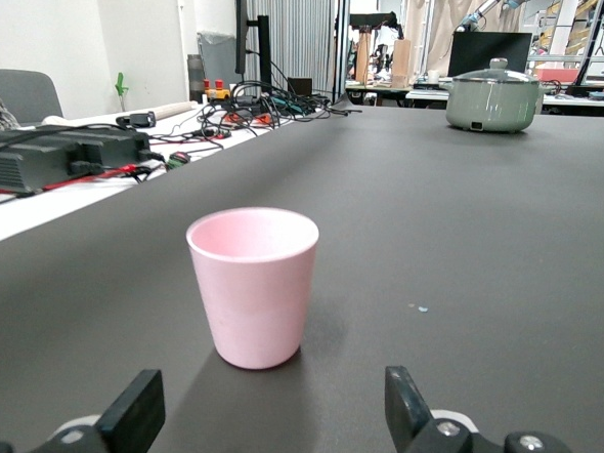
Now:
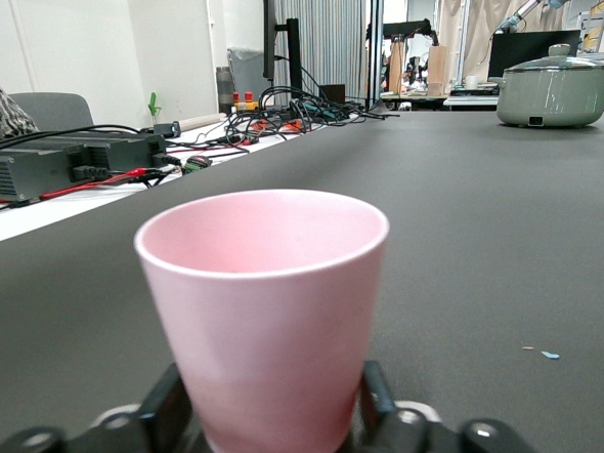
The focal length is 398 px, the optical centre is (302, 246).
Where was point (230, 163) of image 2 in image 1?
[208, 160]
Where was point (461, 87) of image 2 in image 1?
[423, 81]
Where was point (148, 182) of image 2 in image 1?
[138, 177]
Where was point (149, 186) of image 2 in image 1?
[139, 180]
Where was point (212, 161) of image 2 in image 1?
[191, 156]
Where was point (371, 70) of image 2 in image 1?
[337, 61]
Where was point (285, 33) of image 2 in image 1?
[255, 28]
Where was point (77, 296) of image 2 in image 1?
[107, 273]
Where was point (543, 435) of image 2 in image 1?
[404, 349]
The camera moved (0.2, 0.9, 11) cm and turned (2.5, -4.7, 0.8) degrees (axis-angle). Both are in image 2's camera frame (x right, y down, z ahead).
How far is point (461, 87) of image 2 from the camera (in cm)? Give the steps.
Same point in image 1: (423, 81)
Lens distortion: small
Corrected for the turn = (423, 81) rotated by (-2.5, 4.7, -0.8) degrees = (455, 95)
Parallax in y = 95 − 87 = 8 px, too small to triangulate
Estimated depth ≈ 283.4 cm
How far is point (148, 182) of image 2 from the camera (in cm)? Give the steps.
Same point in image 1: (138, 177)
Lens distortion: small
Corrected for the turn = (138, 177) rotated by (-2.5, 4.7, -0.8) degrees = (175, 199)
Parallax in x = 175 − 148 = 27 px
Pixels from centre = 175 − 302 = -127 px
Depth = (focal length × move right − pixels from centre × move ahead) ÷ parallax = (398 × 0.2 − (-127) × 11) ÷ 27 = (79.6 − (-1397)) ÷ 27 = 1476.6 ÷ 27 = 54.7 cm
